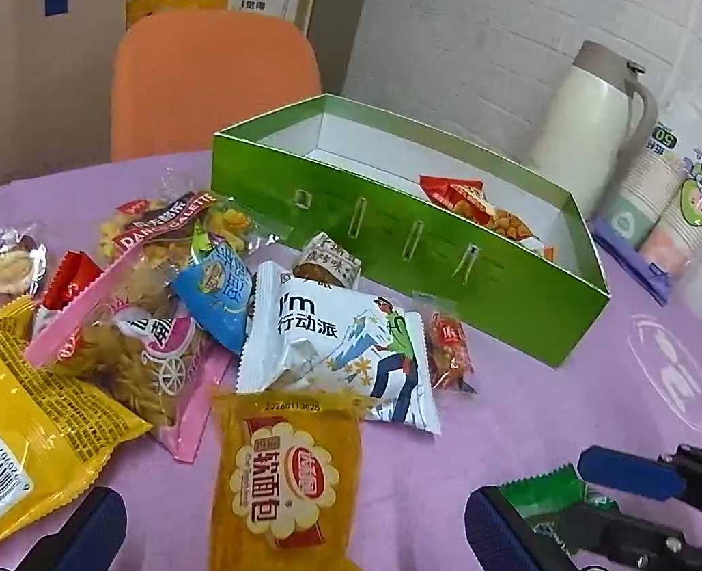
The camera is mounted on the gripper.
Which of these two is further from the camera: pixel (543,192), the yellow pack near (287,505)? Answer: Pixel (543,192)
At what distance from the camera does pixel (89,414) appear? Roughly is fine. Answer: 0.14 m
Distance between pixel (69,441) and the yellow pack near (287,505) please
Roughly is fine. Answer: 0.09 m
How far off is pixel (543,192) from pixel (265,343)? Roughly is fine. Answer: 0.35 m
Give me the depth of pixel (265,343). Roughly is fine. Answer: 0.18 m
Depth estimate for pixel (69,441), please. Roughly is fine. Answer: 0.12 m
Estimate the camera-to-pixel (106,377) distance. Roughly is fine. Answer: 0.15 m
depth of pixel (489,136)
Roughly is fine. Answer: 0.75 m
